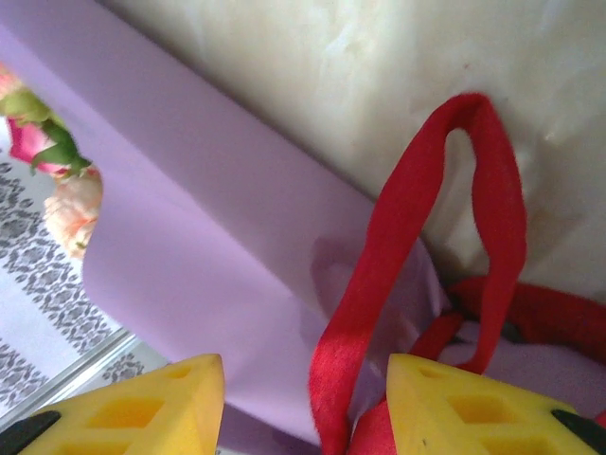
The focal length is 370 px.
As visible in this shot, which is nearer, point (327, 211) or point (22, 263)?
point (327, 211)

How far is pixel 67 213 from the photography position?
27.7 cm

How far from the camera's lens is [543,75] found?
0.082 meters

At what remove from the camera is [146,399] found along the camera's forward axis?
0.231 feet

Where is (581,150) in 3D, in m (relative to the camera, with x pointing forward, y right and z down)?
(0.085, 0.064, -0.019)

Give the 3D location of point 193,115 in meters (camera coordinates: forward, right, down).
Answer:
(0.132, -0.039, -0.041)

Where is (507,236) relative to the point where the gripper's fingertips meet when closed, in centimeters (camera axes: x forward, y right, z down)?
(0.5, 5.3, -3.4)

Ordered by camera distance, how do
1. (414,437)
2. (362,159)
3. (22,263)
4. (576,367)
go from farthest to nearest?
(22,263)
(362,159)
(576,367)
(414,437)

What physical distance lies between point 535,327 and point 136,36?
0.177m

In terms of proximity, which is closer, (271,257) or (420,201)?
(420,201)

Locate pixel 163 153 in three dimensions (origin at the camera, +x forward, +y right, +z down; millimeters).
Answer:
(126, -48, -27)

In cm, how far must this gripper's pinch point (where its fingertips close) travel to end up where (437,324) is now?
5.1

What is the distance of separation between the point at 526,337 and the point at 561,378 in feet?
0.056

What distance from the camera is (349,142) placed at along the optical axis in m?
0.128

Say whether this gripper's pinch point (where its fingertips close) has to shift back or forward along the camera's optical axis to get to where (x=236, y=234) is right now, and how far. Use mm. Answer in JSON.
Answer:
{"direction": "forward", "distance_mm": 28}

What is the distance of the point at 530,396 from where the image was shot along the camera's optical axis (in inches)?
2.68

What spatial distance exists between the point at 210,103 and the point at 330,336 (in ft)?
0.307

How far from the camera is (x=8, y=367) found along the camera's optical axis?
0.619 meters

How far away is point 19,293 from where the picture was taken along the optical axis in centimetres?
55.0

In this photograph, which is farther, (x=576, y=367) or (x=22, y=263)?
(x=22, y=263)

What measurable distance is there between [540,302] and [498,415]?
0.054 m

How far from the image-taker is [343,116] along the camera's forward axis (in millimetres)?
124

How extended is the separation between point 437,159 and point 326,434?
8.0 centimetres

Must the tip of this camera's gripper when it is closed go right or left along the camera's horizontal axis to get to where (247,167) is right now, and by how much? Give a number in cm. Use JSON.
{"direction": "left", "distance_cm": 2.0}

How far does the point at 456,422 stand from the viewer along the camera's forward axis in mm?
61

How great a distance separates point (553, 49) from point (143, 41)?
0.455 ft

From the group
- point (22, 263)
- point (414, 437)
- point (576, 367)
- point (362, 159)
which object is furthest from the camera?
point (22, 263)
